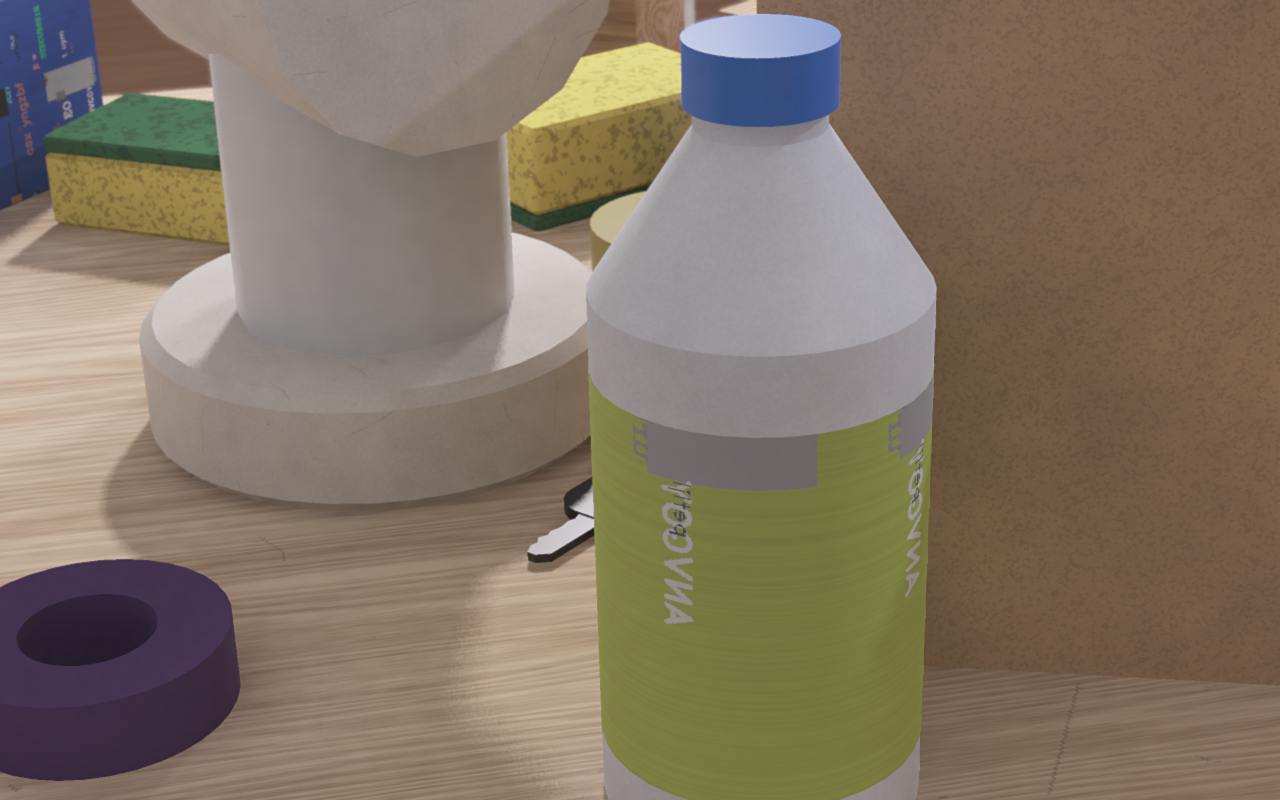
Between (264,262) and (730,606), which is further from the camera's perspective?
(264,262)

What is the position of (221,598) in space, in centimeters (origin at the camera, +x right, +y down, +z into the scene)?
(-9.9, 4.7, 51.6)

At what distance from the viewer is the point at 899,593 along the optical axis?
0.434 m

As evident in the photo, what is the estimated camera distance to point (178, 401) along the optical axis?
601 millimetres

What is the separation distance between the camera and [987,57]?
453 millimetres

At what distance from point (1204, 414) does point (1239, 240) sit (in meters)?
0.041

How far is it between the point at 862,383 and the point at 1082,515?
0.359 feet

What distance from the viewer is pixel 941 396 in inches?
19.17

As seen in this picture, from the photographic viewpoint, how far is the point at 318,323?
601 millimetres

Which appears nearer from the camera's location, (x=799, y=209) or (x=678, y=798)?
(x=799, y=209)

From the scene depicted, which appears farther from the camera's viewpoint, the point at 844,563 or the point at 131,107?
the point at 131,107

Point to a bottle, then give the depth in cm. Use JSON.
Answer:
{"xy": [761, 447], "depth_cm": 40.7}

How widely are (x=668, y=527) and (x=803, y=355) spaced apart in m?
0.046

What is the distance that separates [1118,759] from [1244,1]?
0.165m

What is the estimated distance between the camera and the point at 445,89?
561 millimetres

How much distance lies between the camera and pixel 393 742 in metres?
0.493

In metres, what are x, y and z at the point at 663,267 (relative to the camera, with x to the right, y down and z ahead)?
(0.004, -0.025, 0.408)

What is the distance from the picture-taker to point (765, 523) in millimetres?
414
